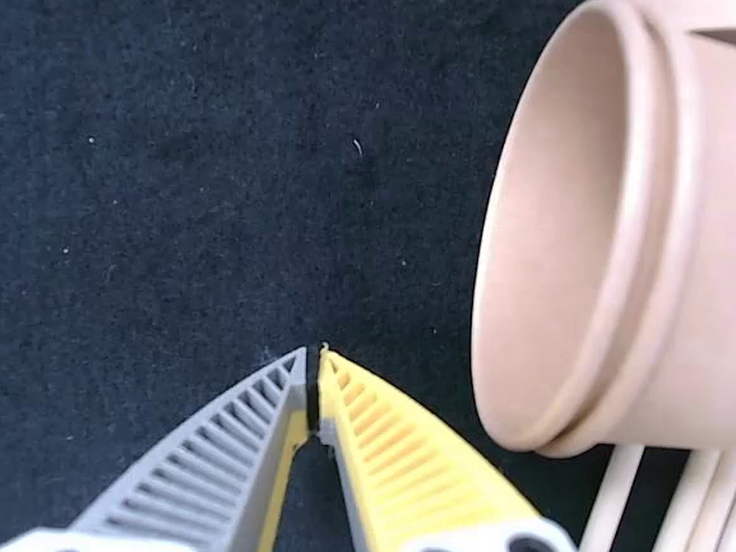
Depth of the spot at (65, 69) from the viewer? 14.1 cm
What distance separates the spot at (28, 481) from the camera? 13.1 cm
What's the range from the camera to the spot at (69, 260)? 13.6 cm
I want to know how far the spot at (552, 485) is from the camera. 13.3 cm
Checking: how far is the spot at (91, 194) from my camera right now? 13.8 cm
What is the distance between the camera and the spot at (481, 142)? 14.1 cm
